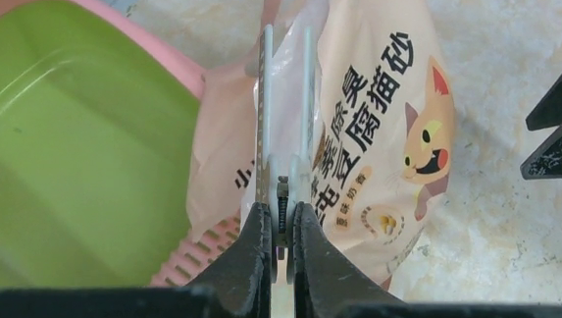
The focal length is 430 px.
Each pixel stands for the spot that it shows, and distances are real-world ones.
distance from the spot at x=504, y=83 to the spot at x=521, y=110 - 4 centimeters
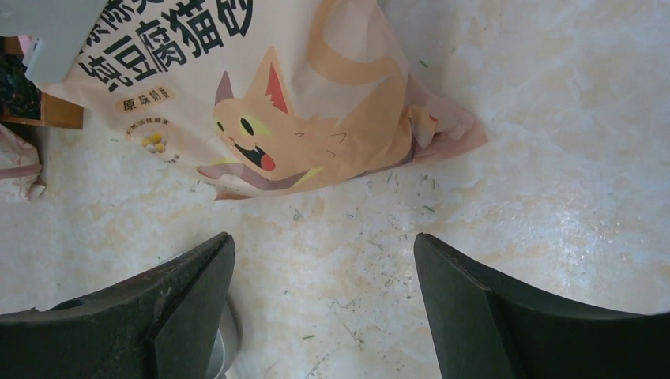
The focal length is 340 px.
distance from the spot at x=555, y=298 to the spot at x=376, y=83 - 14 centimeters
